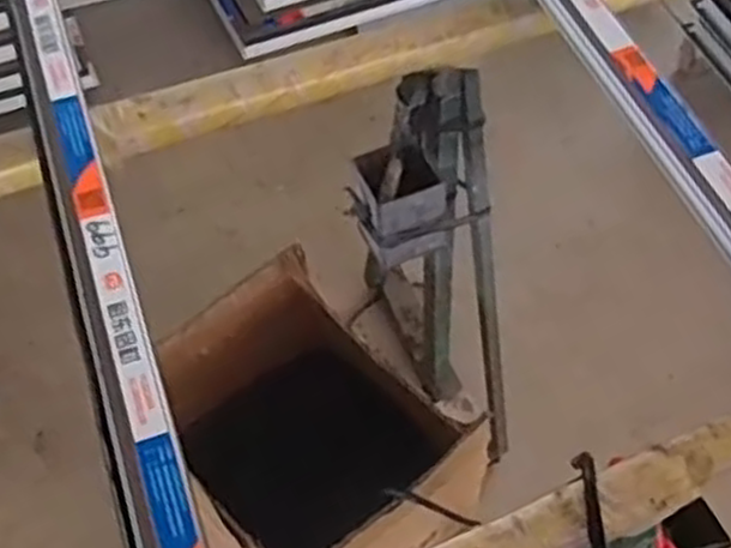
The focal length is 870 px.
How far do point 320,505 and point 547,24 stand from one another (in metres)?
0.807

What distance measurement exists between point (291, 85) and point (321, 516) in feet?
2.338

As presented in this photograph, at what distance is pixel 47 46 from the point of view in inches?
36.83

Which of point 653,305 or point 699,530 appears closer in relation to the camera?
point 699,530

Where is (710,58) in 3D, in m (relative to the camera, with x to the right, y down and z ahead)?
(0.875, -0.542, 2.180)

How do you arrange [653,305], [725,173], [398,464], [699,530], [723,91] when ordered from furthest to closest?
[723,91] → [653,305] → [398,464] → [699,530] → [725,173]

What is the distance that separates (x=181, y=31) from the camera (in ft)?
7.393

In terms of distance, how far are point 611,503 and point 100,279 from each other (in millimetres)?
455

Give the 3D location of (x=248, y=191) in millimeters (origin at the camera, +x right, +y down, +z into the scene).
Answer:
(-272, -195, 2154)

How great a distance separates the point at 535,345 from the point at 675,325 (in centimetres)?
29.6

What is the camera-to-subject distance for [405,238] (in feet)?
4.053

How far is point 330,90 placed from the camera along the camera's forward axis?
3.315 feet

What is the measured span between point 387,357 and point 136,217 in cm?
74.8

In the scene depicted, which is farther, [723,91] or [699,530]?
[723,91]

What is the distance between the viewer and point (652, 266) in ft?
6.033

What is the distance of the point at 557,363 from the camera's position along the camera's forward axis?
1820 millimetres

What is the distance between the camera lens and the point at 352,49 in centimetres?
103.3

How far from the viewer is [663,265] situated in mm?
1830

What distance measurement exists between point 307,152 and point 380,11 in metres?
0.470

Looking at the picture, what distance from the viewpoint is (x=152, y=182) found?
7.192ft

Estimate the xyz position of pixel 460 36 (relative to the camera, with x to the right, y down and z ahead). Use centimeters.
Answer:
(11.6, -27.6, 103.9)

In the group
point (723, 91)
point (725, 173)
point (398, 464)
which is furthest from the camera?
point (723, 91)

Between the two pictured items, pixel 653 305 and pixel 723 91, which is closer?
pixel 653 305
